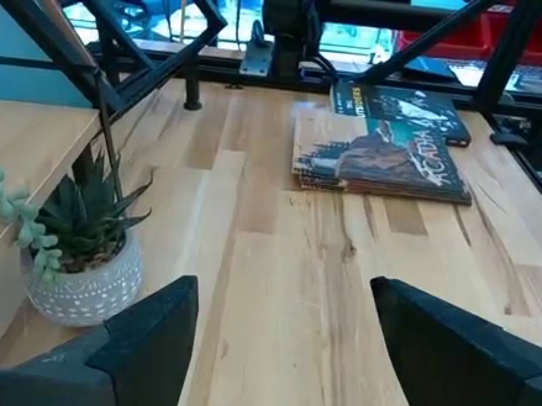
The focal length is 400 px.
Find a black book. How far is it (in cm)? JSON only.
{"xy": [362, 100], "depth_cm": 69.0}
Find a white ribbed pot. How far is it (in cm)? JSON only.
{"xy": [79, 300], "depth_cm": 31.6}
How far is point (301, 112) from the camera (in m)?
0.641
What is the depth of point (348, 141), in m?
0.586
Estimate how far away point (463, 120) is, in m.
0.708
